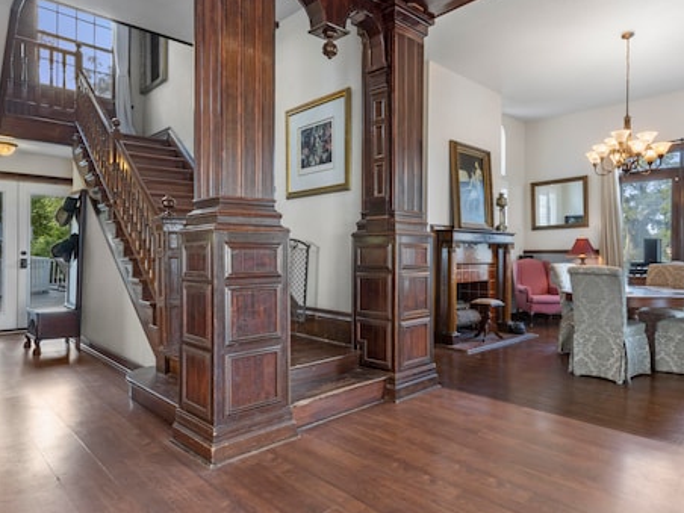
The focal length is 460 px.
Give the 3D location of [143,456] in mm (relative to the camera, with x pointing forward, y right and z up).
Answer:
(2546, -1045, -1068)

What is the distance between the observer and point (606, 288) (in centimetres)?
353

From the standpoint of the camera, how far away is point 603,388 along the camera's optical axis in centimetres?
342

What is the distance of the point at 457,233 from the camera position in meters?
5.15

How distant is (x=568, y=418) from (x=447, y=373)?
133cm

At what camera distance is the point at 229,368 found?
2.50 metres

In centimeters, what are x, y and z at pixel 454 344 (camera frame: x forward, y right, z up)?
(507, 130, -100)

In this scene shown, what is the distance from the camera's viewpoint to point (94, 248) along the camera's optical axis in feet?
19.2

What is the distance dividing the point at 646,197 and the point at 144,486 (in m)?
7.06

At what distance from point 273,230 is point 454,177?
3373 mm

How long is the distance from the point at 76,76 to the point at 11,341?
363 cm

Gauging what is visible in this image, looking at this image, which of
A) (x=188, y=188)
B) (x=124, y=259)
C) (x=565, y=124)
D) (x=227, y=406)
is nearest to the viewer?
(x=227, y=406)

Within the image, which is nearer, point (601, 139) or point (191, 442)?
point (191, 442)

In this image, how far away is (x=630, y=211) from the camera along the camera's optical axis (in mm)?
6457

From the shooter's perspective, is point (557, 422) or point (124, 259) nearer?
point (557, 422)

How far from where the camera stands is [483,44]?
479 cm

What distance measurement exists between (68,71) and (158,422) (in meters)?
5.84

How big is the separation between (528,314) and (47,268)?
744 cm

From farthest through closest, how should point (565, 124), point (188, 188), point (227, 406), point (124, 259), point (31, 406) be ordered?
point (565, 124) > point (188, 188) > point (124, 259) > point (31, 406) > point (227, 406)

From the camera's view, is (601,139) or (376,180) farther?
(601,139)

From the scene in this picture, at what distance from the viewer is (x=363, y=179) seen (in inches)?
147

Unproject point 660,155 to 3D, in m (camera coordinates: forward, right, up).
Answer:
(4.43, 3.33, 1.06)

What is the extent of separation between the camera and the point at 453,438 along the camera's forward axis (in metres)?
2.58
